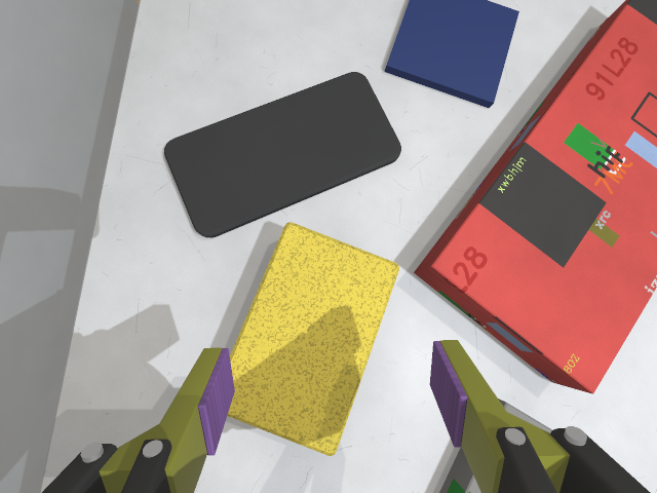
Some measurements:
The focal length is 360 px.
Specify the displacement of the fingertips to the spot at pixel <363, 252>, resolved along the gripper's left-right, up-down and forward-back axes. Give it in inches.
right: 0.8 / up: 0.5 / forward: 3.2
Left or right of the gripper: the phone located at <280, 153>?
left
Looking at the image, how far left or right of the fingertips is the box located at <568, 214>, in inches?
right: 5.7
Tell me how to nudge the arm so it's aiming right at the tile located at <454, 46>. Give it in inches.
right: 3.7 / up: 5.3
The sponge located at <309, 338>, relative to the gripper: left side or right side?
left
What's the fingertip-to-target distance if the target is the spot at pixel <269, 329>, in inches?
2.7
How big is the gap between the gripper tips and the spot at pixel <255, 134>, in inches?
6.7
